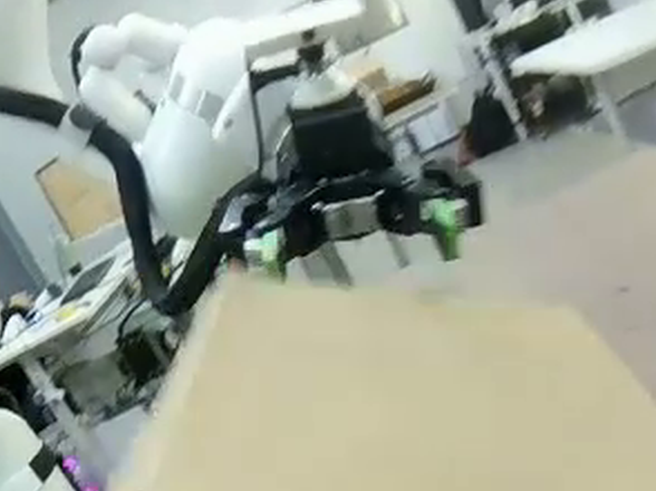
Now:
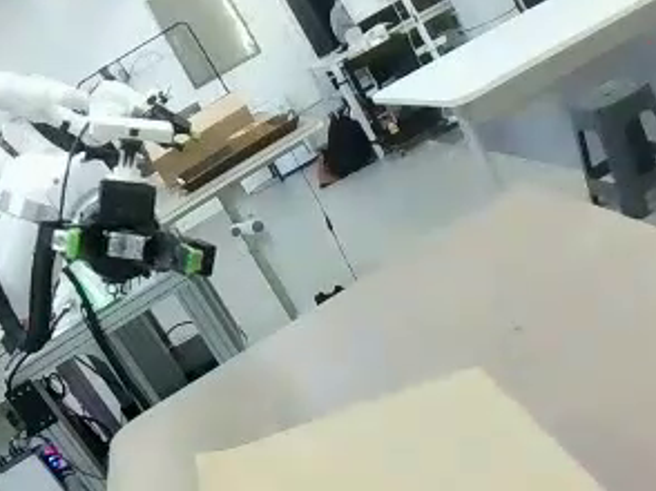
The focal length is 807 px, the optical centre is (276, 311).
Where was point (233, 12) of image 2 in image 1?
out of view
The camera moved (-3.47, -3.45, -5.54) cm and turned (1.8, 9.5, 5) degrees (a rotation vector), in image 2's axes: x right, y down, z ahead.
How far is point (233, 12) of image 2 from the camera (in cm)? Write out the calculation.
Same point in image 1: out of view, so can't triangulate
Depth ≈ 542.3 cm
